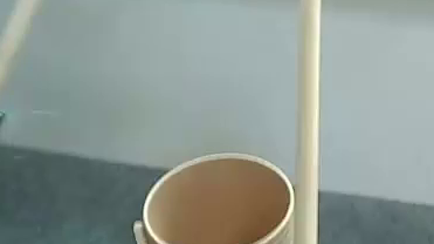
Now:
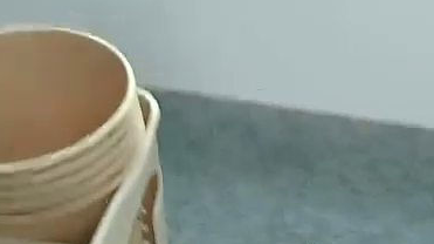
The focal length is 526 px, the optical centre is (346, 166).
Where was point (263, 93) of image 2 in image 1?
[365, 187]
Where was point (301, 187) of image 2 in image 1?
out of view
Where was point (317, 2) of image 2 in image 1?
[411, 113]
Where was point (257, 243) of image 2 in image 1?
out of view
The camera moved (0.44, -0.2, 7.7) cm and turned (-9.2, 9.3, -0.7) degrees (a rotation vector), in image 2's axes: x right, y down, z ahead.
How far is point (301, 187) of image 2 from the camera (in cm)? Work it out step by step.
Same point in image 1: out of view, so can't triangulate
Depth ~ 41.8 cm
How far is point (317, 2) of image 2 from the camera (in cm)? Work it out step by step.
Same point in image 1: (411, 113)
Lens distortion: small
Corrected for the turn = (411, 113) rotated by (9.2, -9.3, 0.7) degrees = (327, 26)
Shift in y = 26 - 2 = 24 px
Pixels from centre = 26 - 166 = -140 px
Depth = (focal length * move down - pixels from centre * move ahead) / shift = (526 * (-0.2) - (-140) * 7.7) / 24 = (-105.2 - (-1078)) / 24 = 972.8 / 24 = 40.5 cm
